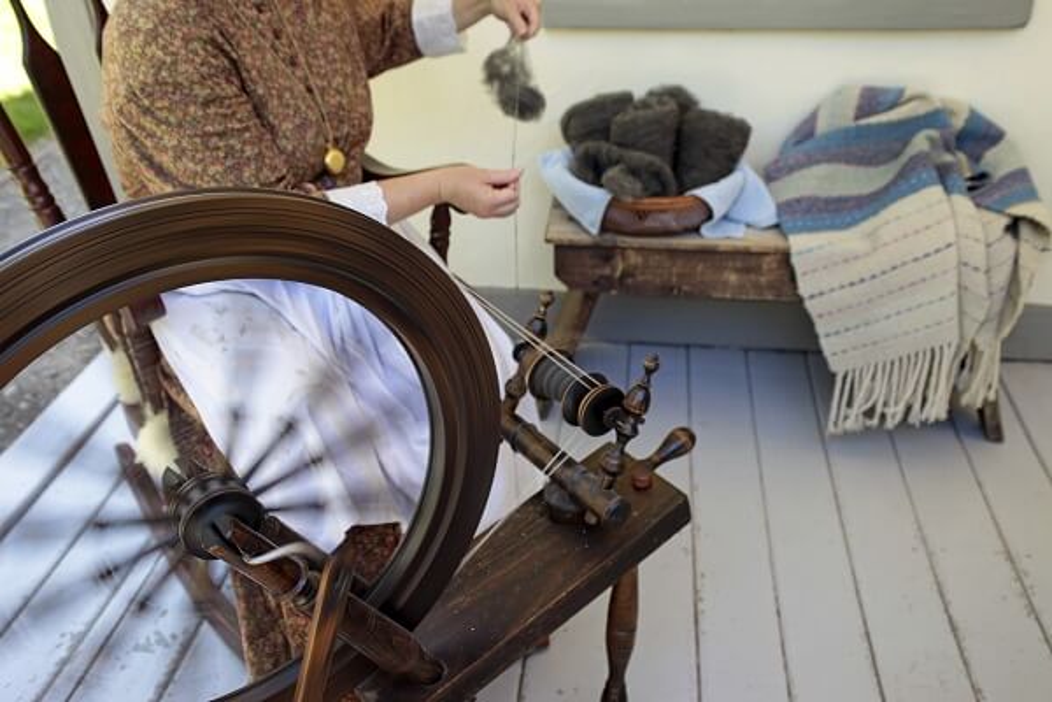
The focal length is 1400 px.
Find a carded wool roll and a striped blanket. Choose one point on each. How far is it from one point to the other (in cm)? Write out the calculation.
Carded wool roll: pixel (623, 171), depth ≈ 277.5 cm
Striped blanket: pixel (907, 250), depth ≈ 270.0 cm
Gap across the image ≈ 56.7 cm
Depth gap = 277.5 - 270.0 = 7.5 cm
Straight-line distance = √(gap across the image² + depth gap²) = √(56.7² + 7.5²) = 57.2 cm
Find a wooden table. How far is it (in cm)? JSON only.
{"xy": [675, 276], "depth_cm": 282.8}
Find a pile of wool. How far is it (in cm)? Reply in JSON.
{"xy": [653, 143], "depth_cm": 281.5}
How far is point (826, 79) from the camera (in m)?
2.92
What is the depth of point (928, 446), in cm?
289.7
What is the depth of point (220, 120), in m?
2.07
